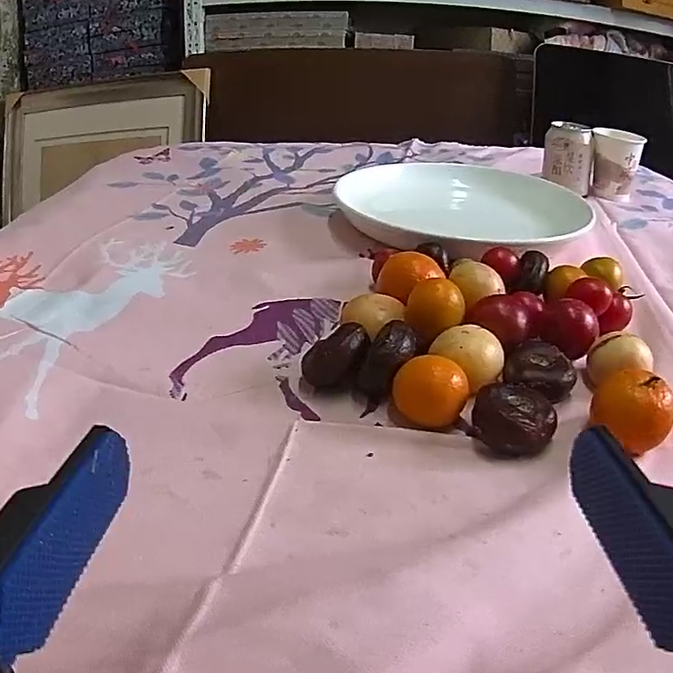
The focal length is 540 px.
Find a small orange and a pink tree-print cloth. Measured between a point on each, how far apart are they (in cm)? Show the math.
Small orange: pixel (432, 386), depth ≈ 26.1 cm
Pink tree-print cloth: pixel (388, 637), depth ≈ 15.2 cm
Offset across the image ≈ 7.2 cm
Depth offset = 26.1 - 15.2 = 10.9 cm
Total distance = sqrt(offset across the image^2 + depth offset^2) = sqrt(7.2^2 + 10.9^2) = 13.1 cm
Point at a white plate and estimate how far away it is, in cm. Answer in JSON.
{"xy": [402, 204], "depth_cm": 57.3}
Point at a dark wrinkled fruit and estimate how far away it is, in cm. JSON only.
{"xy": [515, 418], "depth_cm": 24.3}
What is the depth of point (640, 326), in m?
0.351
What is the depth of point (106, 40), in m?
1.407
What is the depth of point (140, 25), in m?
1.391
